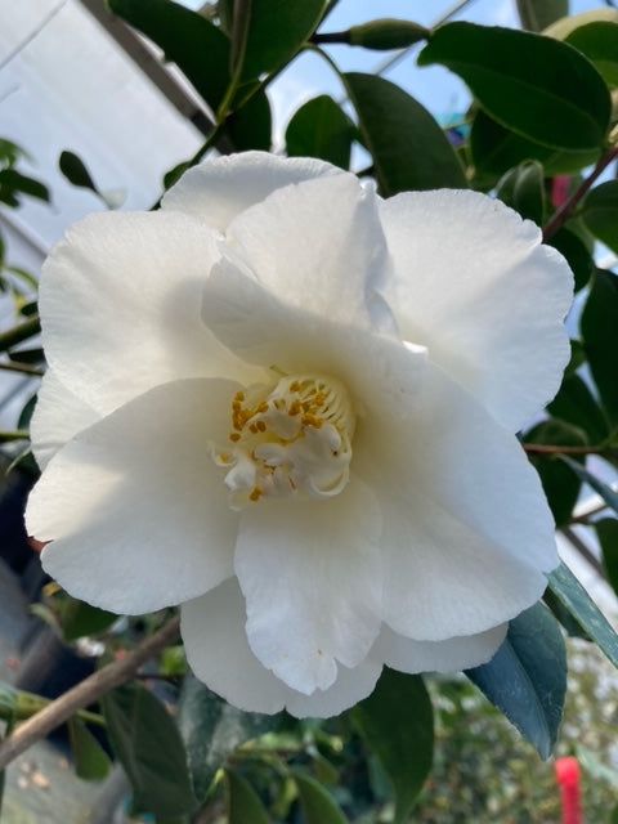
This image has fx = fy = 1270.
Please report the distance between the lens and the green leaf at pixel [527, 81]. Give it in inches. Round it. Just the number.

13

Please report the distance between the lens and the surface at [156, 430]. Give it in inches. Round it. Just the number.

10

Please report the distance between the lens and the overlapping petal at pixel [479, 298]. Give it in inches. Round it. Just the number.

9

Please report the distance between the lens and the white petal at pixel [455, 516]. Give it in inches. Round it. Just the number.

9

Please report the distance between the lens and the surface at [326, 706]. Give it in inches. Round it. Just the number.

10

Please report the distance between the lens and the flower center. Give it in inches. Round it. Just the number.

10

